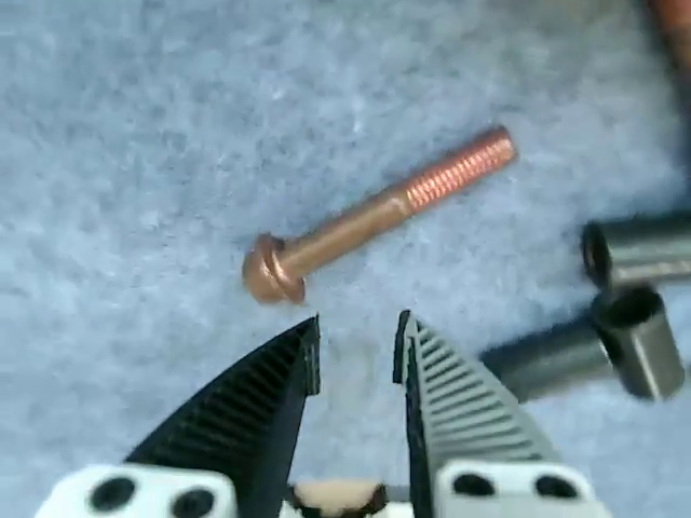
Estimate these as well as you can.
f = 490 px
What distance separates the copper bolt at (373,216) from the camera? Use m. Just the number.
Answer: 0.12
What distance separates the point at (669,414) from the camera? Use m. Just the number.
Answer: 0.17
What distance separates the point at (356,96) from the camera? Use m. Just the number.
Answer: 0.11
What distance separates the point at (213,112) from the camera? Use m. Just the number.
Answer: 0.11
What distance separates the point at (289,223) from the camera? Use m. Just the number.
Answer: 0.13
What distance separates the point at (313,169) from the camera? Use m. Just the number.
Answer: 0.12
